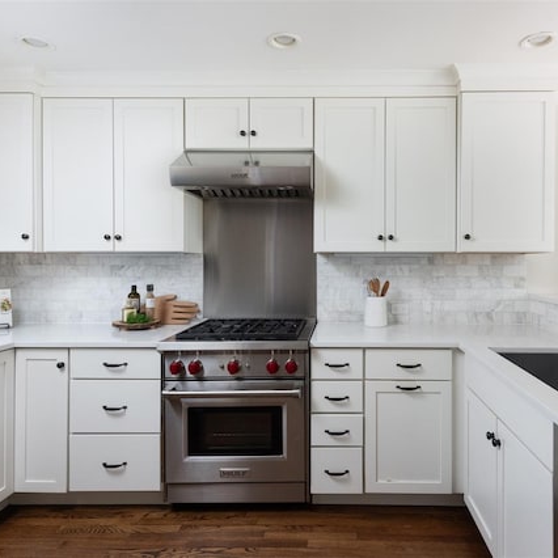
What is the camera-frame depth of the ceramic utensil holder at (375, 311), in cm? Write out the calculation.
Edges: (375, 296), (375, 327)
Actual span across the view ≈ 19.4 cm
Apparent span = 327 - 296 = 31 px
Focal length ≈ 410 px
Distance = focal length × actual span / apparent span = 410 × 19.4 / 31 = 256.6 cm
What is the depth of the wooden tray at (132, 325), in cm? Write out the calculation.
Edges: (111, 325), (159, 325)
Actual span across the view ≈ 28.6 cm
Apparent span = 159 - 111 = 48 px
Distance = focal length × actual span / apparent span = 410 × 28.6 / 48 = 244.3 cm
